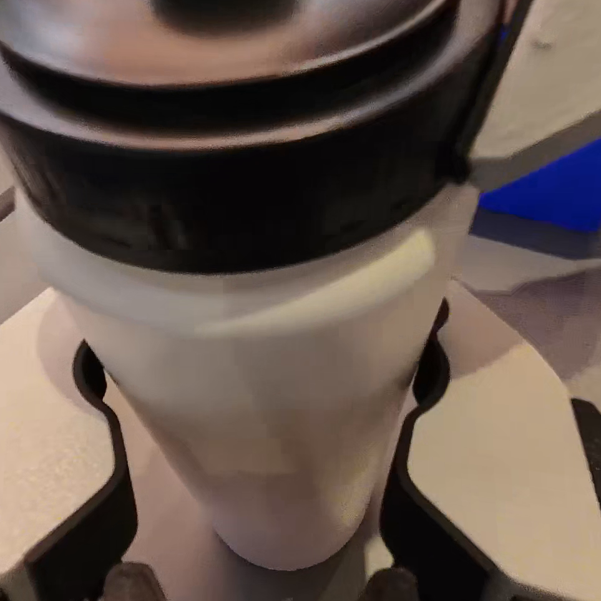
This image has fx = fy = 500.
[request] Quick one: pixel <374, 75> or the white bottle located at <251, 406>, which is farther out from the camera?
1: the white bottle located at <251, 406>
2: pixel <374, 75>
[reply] 1
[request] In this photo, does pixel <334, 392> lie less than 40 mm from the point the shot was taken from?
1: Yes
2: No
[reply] 2
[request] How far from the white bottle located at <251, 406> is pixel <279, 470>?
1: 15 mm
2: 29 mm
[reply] 2
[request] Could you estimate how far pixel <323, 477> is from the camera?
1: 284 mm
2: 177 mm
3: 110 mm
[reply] 3
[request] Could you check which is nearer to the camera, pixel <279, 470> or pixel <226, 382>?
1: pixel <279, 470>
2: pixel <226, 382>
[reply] 2
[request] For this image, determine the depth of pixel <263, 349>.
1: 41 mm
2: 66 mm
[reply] 2
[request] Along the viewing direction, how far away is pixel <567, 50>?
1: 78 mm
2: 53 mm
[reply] 2
